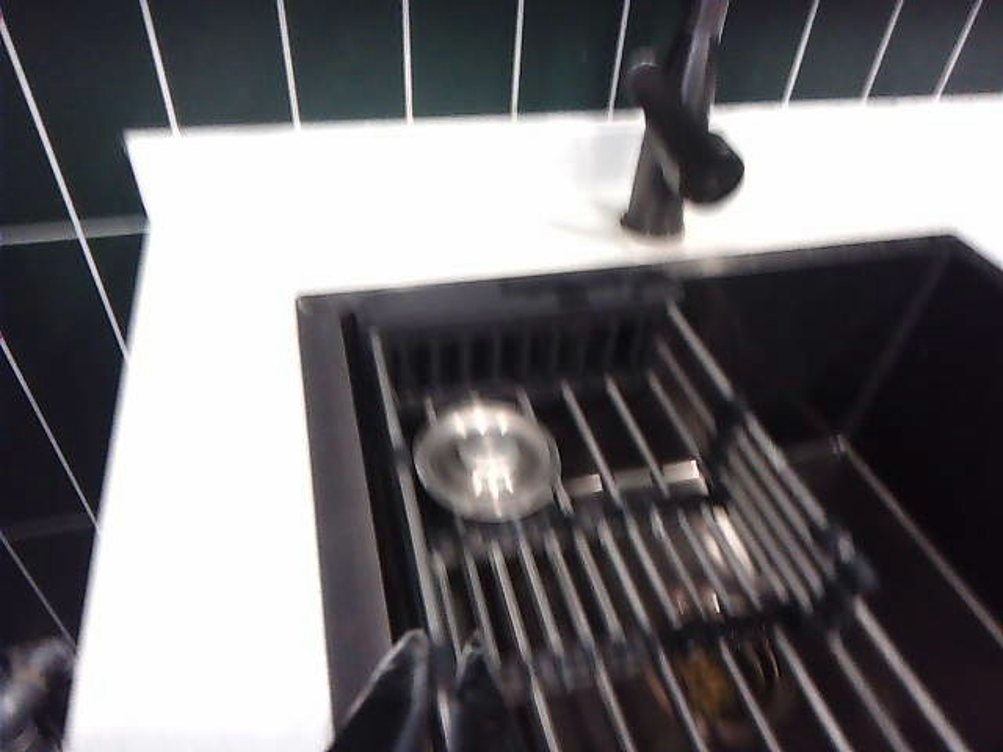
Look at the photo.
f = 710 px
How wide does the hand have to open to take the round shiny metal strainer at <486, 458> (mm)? 87
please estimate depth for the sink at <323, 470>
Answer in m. 0.329
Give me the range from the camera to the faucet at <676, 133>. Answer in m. 0.414
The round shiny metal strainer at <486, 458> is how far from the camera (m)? 0.414
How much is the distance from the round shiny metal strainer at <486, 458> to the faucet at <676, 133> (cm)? 21.8
